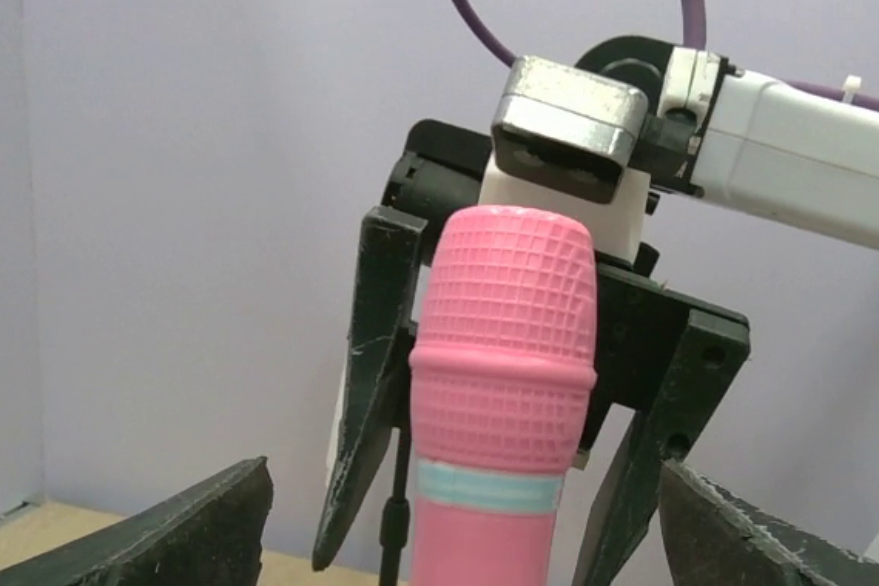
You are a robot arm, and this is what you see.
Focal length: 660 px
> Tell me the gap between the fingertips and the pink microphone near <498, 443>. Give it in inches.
0.5 inches
